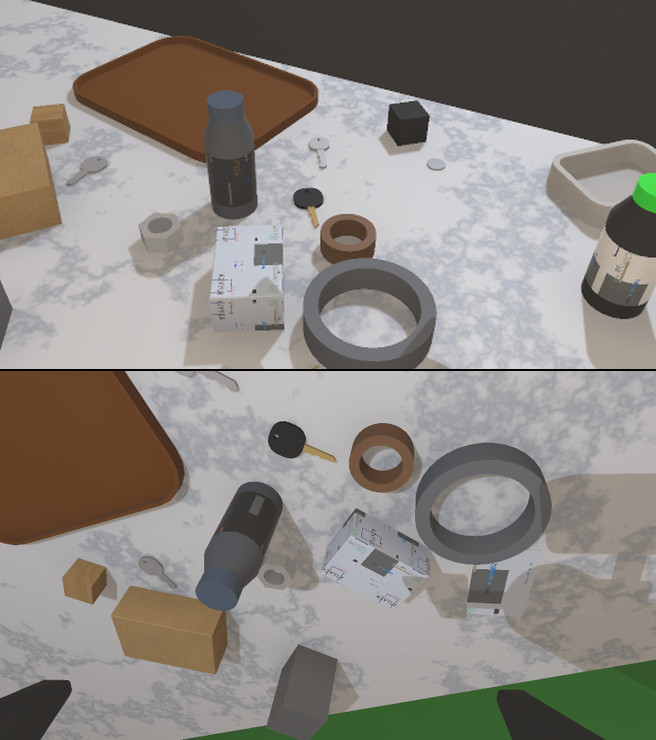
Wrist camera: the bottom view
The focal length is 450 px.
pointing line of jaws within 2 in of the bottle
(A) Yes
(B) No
(B) No

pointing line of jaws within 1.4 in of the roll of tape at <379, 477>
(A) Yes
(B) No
(B) No

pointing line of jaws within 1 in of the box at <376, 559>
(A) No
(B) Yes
(A) No

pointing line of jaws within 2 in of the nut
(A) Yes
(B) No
(B) No

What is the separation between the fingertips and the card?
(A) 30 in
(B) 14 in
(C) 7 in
(B) 14 in

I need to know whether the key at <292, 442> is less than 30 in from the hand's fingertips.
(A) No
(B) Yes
(B) Yes

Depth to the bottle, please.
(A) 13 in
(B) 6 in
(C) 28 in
(A) 13 in

